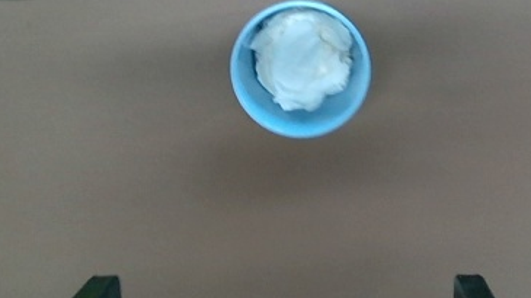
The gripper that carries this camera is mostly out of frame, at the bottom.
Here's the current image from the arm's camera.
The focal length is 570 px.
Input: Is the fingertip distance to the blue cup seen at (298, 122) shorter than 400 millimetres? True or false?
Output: True.
